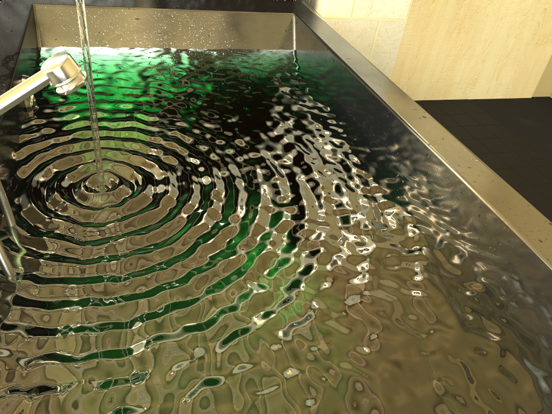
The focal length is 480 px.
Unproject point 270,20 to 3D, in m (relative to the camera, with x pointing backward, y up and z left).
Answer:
(-1.76, 0.66, 0.02)

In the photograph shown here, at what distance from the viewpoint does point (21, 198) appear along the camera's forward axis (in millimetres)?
942

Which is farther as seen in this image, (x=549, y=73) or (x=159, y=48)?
(x=549, y=73)

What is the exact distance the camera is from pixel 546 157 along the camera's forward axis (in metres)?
2.75

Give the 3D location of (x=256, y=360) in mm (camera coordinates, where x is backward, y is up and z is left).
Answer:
(-712, -240, 29)

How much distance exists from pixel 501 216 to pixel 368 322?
1.09ft

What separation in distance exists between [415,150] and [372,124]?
0.68ft

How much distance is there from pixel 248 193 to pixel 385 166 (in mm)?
382

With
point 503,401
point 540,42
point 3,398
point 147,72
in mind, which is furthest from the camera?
point 540,42

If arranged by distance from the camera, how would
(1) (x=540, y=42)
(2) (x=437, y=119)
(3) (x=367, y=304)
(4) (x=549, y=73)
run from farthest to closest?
(4) (x=549, y=73) → (1) (x=540, y=42) → (2) (x=437, y=119) → (3) (x=367, y=304)

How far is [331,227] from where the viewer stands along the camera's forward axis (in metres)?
0.99

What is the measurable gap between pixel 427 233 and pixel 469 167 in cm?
17

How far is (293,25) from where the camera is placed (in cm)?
179

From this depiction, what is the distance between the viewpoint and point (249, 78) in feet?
5.07

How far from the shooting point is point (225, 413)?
2.10 feet

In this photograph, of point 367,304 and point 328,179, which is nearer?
point 367,304

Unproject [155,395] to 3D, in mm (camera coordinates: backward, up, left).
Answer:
(-650, -267, 164)

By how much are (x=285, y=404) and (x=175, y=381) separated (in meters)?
0.16

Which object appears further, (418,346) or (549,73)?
(549,73)

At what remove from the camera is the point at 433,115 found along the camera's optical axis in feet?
9.91

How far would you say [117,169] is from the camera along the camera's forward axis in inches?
41.7

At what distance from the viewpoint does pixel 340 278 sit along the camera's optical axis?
873 millimetres

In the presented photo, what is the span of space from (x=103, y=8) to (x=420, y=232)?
1.26 m
